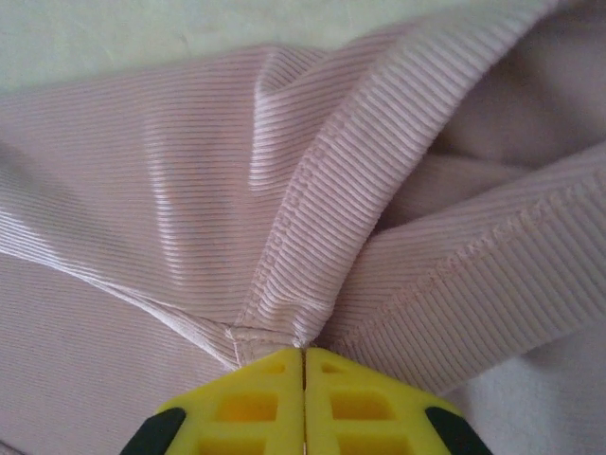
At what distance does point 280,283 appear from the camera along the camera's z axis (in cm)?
9.3

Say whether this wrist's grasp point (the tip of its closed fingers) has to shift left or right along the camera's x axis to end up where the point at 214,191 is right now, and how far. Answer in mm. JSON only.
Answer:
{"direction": "left", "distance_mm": 27}

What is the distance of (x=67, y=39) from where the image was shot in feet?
0.429

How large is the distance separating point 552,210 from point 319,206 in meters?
0.047

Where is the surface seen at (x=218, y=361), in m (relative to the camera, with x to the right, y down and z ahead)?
(-0.027, 0.044, 0.124)

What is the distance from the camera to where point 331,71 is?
87 millimetres

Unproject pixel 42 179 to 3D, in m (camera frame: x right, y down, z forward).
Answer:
(-0.094, -0.018, 0.136)

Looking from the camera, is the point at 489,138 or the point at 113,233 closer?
the point at 489,138

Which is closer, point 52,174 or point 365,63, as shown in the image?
point 365,63

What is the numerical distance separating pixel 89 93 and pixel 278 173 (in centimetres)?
7.9

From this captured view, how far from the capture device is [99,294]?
0.141 metres

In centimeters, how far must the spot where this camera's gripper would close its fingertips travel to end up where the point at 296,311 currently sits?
1.4

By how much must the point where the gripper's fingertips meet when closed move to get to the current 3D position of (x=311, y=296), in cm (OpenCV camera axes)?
(0.2, -1.9, -0.2)

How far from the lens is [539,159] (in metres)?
0.082

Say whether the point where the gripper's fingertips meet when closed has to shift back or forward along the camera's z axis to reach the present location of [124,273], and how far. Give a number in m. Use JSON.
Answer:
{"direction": "forward", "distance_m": 0.029}

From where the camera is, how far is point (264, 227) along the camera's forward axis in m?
0.105

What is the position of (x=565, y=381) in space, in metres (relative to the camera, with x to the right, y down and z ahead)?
(0.063, 0.036, 0.086)

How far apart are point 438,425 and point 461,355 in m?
0.028

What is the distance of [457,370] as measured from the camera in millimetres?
83

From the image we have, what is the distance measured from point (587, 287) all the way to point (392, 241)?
0.038m

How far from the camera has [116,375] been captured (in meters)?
0.145

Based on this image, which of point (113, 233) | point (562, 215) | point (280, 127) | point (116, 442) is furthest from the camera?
point (116, 442)

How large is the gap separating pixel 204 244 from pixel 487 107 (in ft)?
0.272

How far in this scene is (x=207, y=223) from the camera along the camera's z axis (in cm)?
11.2

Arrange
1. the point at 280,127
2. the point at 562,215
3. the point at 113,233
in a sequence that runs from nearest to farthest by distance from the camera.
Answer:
the point at 562,215, the point at 280,127, the point at 113,233

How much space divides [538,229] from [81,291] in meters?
0.153

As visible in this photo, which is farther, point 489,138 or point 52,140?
point 52,140
